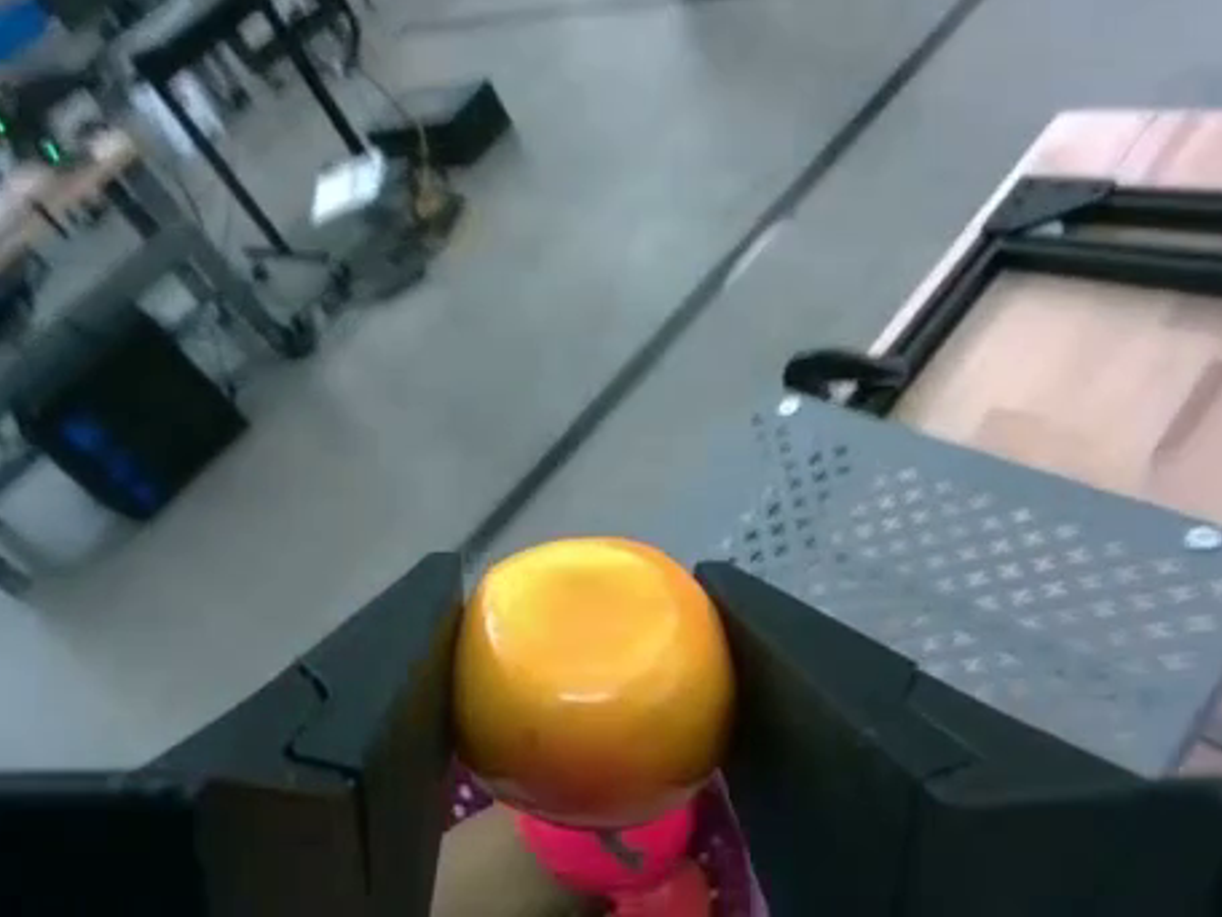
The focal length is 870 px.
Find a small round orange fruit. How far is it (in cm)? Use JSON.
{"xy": [590, 685], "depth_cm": 7.8}
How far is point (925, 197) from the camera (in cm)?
200.1
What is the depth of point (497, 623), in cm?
8.4
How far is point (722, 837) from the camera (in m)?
0.25
